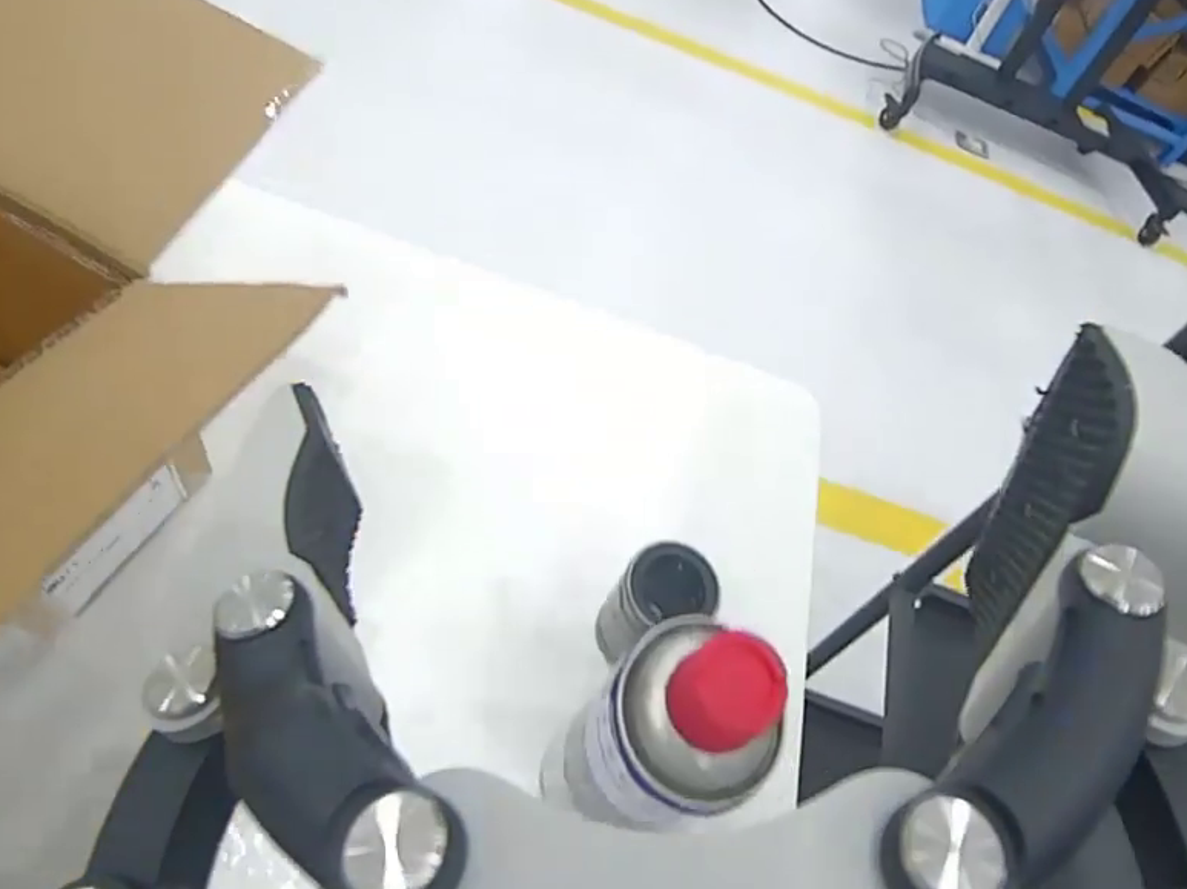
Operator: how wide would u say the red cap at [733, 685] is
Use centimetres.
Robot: 4.0 centimetres.
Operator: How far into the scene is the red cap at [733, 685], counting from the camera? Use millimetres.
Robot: 241 millimetres.
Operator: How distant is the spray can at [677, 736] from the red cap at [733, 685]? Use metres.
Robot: 0.027 metres.
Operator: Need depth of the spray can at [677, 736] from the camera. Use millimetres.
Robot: 245 millimetres.
